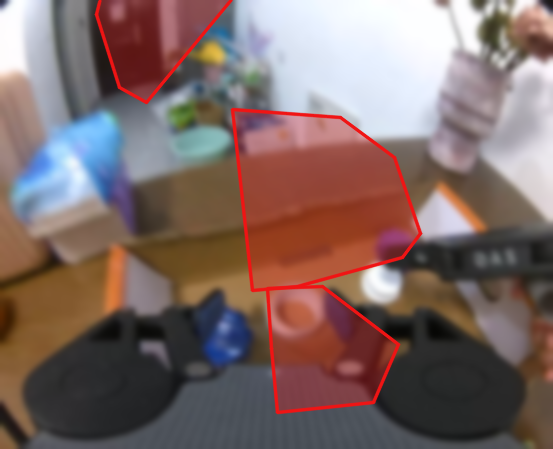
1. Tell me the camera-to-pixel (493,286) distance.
190 mm.
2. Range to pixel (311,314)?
214 mm.
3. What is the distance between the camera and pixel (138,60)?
2963 mm.
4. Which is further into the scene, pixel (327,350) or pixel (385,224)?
Pixel (385,224).
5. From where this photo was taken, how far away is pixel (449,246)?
119 mm.
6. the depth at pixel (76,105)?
2380 mm.
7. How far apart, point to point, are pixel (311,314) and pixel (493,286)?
194 mm.
